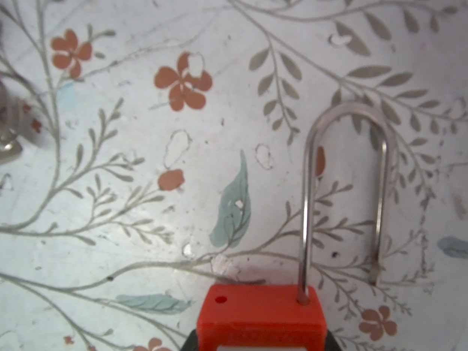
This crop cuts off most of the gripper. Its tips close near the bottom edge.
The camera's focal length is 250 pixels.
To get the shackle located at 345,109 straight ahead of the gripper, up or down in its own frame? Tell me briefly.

Move up.

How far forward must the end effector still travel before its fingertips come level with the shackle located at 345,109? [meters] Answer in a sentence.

Counting only the direction the gripper points, the shackle located at 345,109 is ahead of the jaw tips by 0.022 meters.

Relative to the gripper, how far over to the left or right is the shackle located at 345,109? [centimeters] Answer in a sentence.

Centering the tool tip on the shackle located at 345,109 calls for a sideways translation of 2.8 centimeters right.

